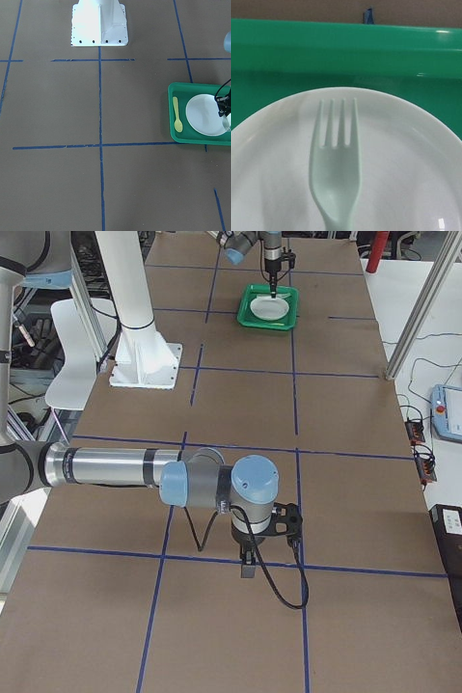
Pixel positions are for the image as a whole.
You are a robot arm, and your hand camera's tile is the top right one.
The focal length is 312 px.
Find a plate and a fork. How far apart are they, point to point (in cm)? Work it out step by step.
Plate: pixel (235, 195), depth ≈ 18.4 cm
Fork: pixel (334, 176), depth ≈ 17.9 cm
Offset in the image plane ≈ 6.0 cm
Depth offset = 18.4 - 17.9 = 0.5 cm
Distance = sqrt(offset in the image plane^2 + depth offset^2) = sqrt(6.0^2 + 0.5^2) = 6.0 cm
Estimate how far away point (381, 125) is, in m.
0.19
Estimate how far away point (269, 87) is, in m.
0.20
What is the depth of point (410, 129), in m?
0.19
